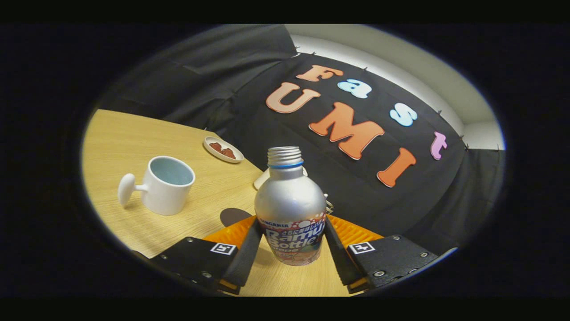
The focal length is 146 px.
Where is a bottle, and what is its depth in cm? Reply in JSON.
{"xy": [290, 209], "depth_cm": 10.1}
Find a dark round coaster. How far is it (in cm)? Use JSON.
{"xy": [234, 216], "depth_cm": 28.6}
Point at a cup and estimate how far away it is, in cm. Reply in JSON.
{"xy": [167, 185], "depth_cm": 11.3}
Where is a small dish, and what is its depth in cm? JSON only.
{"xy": [223, 149], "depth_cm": 55.5}
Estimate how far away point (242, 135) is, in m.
0.826
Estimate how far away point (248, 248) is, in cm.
8.7
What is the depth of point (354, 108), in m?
0.664
